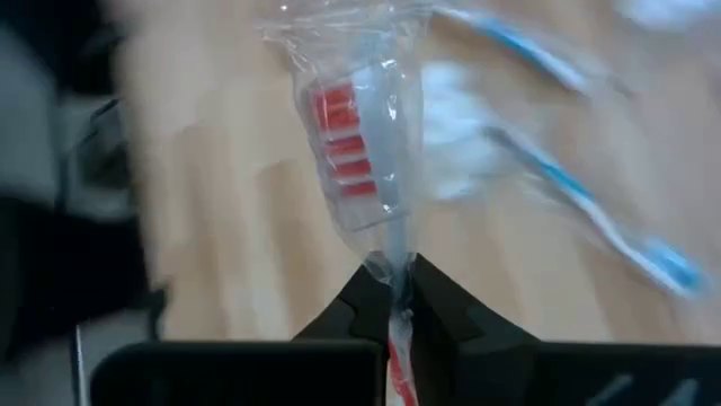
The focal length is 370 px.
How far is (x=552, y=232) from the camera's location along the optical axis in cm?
23.4

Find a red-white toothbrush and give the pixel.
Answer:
(355, 158)

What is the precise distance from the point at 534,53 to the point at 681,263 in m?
0.16

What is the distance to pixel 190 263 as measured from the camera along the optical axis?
13.37 inches

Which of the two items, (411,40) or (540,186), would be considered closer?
(540,186)

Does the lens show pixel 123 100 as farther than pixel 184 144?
Yes

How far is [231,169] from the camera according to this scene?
0.34 m

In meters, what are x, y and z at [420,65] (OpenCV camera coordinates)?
(0.046, -0.106, 0.278)

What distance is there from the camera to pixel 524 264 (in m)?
0.24

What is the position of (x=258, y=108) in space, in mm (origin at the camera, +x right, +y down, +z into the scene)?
(-92, -87, 331)

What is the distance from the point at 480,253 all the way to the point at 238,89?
0.850 feet

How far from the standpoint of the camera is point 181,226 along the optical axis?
0.35 meters

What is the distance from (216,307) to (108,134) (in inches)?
8.81

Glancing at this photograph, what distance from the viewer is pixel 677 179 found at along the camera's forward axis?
213 millimetres

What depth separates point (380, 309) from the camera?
0.07m

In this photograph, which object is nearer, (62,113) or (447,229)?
(447,229)

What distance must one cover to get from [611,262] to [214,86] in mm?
356

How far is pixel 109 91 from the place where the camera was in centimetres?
40.8
